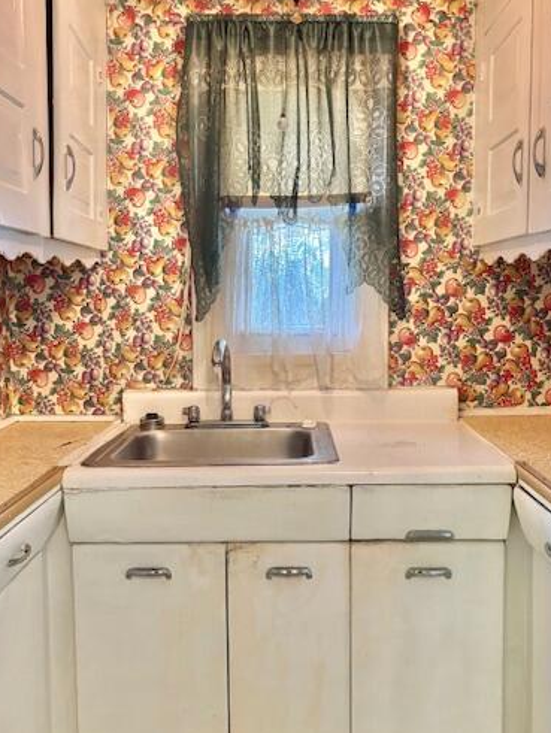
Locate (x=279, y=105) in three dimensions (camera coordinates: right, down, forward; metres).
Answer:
(0.01, -0.84, 2.18)

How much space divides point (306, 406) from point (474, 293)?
683mm

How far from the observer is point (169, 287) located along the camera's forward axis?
90.5 inches

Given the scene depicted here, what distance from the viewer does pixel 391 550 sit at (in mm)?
1676

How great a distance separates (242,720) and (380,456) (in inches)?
29.0

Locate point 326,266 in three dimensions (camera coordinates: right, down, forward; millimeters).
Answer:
(167, -329, 2231)

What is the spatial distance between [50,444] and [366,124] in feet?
4.56

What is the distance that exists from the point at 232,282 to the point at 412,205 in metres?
0.66

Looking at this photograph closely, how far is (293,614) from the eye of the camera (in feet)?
5.58

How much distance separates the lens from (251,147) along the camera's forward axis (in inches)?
85.8

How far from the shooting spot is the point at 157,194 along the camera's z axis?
227 centimetres

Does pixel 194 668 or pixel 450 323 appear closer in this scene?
pixel 194 668

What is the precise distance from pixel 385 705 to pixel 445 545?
426 mm

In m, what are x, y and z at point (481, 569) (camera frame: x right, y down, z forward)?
(0.50, 0.50, 1.67)

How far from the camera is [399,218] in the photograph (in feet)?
7.40

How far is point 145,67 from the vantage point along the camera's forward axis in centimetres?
225

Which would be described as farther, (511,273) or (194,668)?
(511,273)

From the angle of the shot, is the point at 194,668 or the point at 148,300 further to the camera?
the point at 148,300

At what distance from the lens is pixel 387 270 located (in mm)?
2218

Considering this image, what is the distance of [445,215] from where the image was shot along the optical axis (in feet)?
7.44

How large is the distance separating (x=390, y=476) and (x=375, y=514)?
0.10 meters
